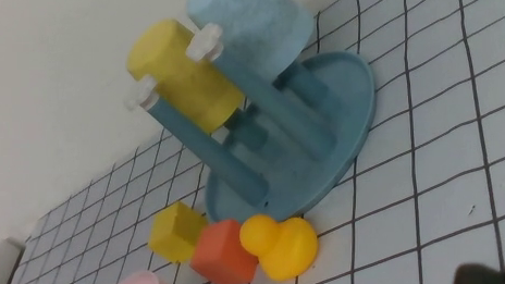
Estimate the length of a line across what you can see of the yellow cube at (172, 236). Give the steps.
True span ≈ 4.8 cm
Opposite edges: (163, 256), (188, 206)
Span in pixels = sqrt((188 - 163)^2 + (256 - 206)^2) = 56 px
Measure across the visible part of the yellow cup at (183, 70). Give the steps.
True span ≈ 10.2 cm
Opposite edges: (140, 38), (235, 109)
Span in pixels = sqrt((235 - 140)^2 + (109 - 38)^2) = 119 px
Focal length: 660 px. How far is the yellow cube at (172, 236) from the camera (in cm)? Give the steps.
Depth = focal length * true span / span in pixels = 660 * 4.8 / 56 = 56.6 cm
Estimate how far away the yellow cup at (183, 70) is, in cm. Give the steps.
Depth = focal length * true span / span in pixels = 660 * 10.2 / 119 = 56.6 cm
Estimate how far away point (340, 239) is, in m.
0.415
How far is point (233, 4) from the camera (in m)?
0.463
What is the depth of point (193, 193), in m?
0.655
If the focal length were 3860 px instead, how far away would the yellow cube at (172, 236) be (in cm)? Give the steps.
Depth = focal length * true span / span in pixels = 3860 * 4.8 / 56 = 330.9 cm
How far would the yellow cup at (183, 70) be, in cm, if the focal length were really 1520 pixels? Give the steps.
Depth = focal length * true span / span in pixels = 1520 * 10.2 / 119 = 130.3 cm
